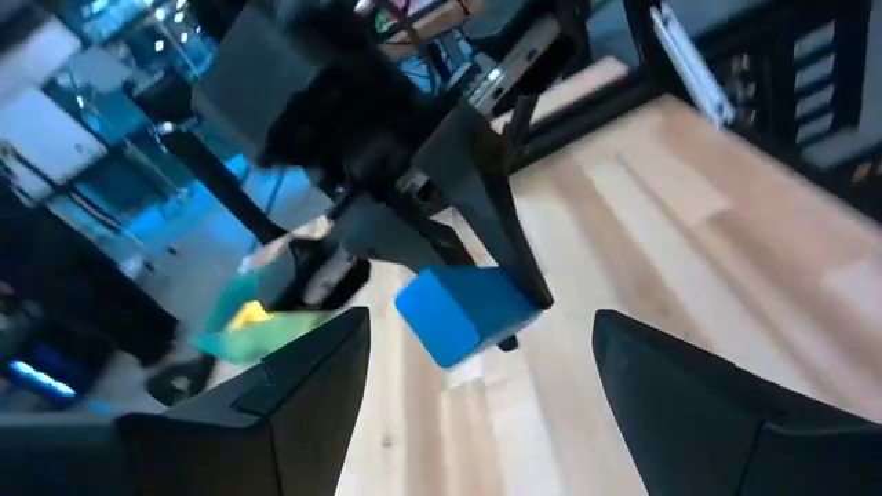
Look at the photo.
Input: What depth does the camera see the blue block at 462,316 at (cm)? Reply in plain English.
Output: About 11.3 centimeters from the camera.
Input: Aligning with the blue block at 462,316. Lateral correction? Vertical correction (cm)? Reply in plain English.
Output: Needs 0.6 centimeters to the left and 0.2 centimeters up to point at the blue block at 462,316.
